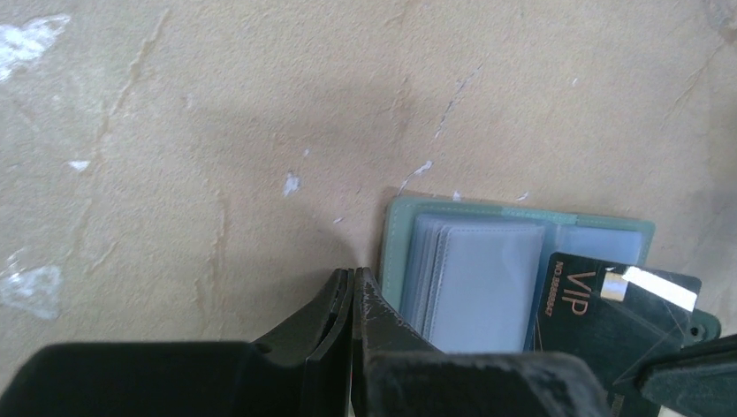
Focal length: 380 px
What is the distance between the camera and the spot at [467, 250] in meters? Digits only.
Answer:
0.150
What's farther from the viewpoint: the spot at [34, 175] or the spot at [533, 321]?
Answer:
spot at [533, 321]
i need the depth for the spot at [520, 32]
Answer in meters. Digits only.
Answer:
0.160
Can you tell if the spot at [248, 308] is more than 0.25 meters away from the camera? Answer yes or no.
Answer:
no
